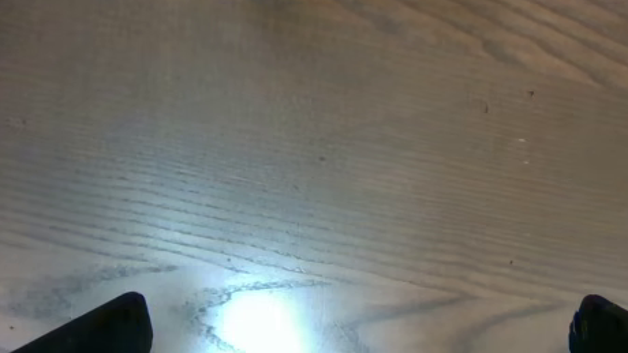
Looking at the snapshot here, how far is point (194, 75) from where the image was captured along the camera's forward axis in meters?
0.287

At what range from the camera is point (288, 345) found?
33.3cm

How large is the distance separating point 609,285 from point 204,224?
0.336 metres

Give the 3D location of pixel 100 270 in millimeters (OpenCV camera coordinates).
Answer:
(-139, 61, 306)

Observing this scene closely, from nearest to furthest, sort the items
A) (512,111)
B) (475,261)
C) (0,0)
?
(0,0) → (512,111) → (475,261)

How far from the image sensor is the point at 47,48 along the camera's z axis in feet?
0.903

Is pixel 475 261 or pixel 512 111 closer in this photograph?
pixel 512 111

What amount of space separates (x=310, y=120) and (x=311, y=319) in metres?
0.146

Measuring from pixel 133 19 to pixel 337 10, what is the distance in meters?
0.126

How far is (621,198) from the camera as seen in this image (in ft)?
1.124

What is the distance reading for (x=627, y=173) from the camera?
0.339 meters

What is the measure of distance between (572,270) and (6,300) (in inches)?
16.26

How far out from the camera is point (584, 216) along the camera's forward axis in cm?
34.2

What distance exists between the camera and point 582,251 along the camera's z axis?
0.348m

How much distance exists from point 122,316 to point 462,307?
304 millimetres

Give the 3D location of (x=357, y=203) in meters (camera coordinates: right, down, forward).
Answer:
(0.031, 0.019, 0.317)

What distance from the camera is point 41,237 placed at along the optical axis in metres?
0.297

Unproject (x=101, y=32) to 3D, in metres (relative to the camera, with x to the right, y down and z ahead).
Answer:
(-0.127, -0.087, 0.276)

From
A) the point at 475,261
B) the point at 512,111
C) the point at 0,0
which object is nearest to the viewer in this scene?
the point at 0,0

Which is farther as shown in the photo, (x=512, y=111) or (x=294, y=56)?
(x=512, y=111)

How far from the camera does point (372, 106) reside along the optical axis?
0.304 meters

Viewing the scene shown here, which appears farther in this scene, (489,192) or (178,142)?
(489,192)

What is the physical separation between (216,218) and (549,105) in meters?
0.258
